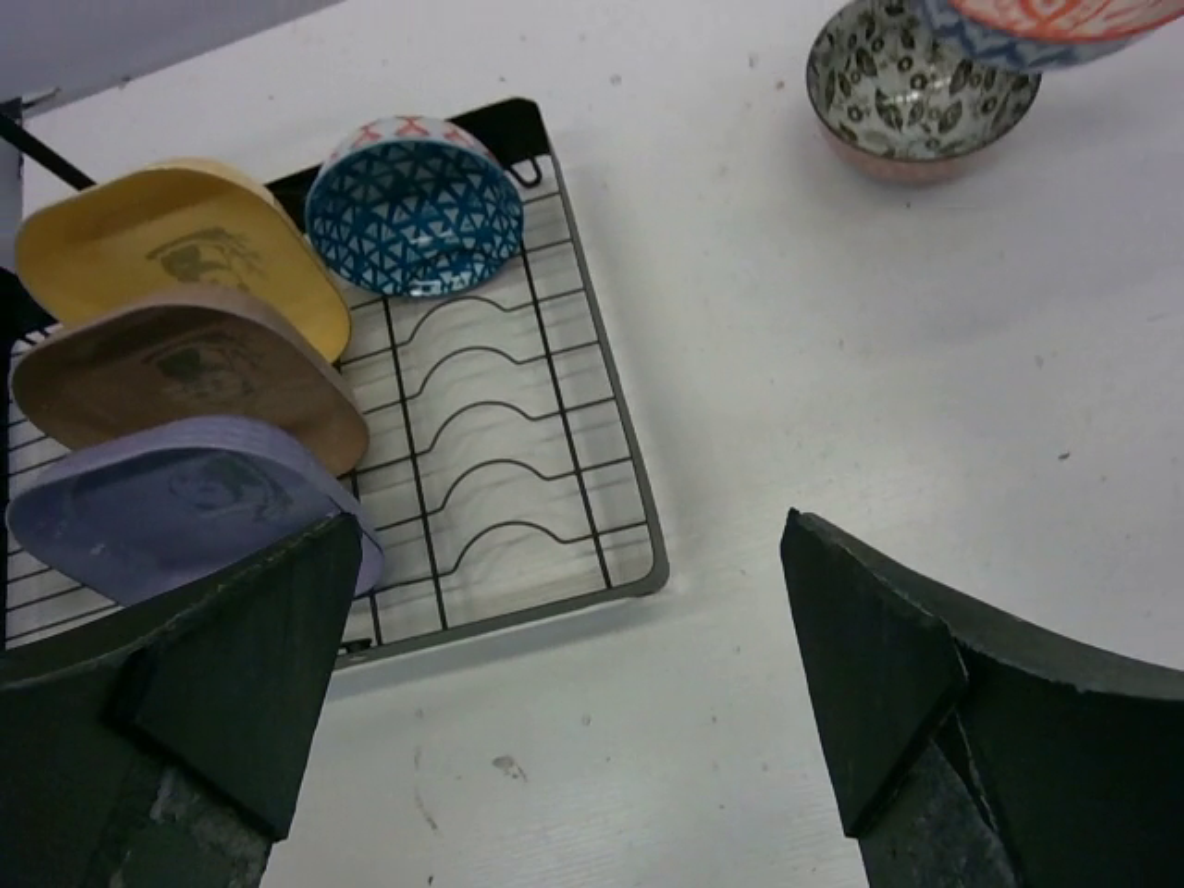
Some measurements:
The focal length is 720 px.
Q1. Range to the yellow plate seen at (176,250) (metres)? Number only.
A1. 0.390

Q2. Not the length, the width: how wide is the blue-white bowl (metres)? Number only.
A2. 0.115

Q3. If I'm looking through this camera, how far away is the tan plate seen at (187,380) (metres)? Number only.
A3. 0.345

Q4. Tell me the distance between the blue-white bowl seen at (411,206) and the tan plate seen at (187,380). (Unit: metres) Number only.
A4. 0.171

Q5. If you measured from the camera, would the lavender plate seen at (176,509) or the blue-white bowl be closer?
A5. lavender plate

